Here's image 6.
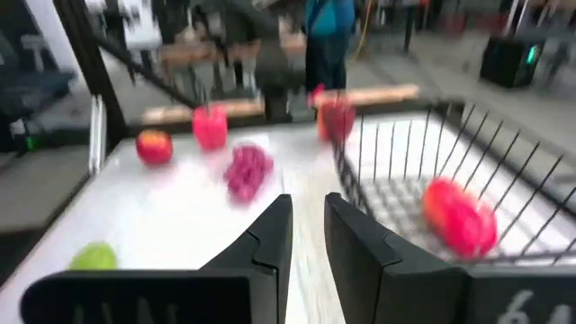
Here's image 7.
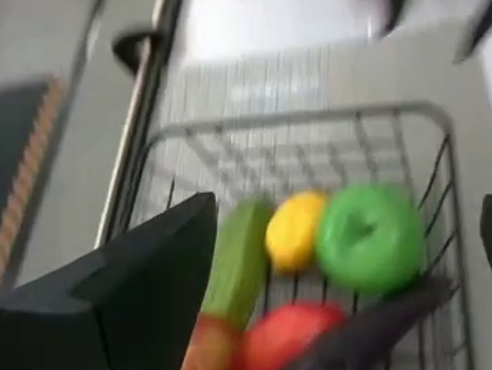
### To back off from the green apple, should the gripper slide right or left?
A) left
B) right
A

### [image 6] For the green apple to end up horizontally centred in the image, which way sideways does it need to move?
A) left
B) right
B

